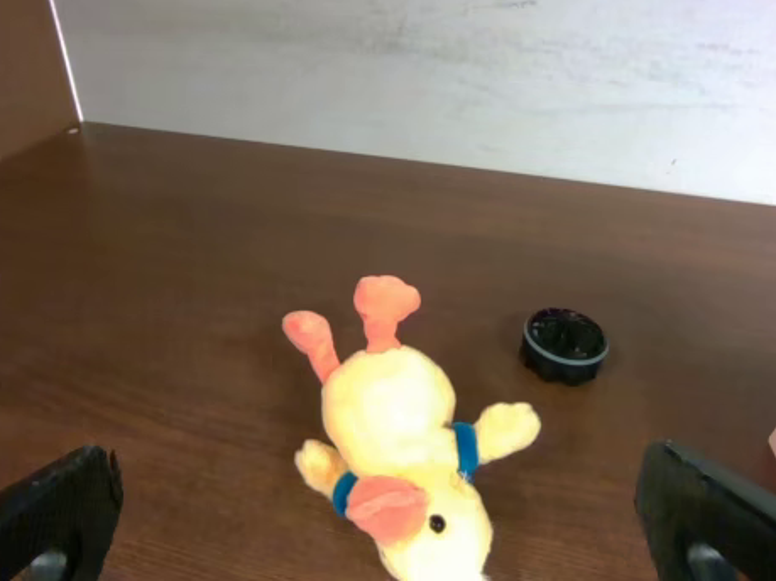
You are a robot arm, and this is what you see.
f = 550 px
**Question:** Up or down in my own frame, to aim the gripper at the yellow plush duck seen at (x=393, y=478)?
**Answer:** down

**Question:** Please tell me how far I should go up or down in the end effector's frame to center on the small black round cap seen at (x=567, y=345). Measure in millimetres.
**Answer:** 123 mm down

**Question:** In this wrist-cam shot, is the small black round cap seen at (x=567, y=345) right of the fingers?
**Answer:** yes

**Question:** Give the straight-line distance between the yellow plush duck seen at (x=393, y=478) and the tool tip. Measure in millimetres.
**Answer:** 138 mm

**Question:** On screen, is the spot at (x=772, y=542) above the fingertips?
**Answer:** no

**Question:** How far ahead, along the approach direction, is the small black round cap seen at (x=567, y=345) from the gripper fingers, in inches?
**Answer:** 9.0 in

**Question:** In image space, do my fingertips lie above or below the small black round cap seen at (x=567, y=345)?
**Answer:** below

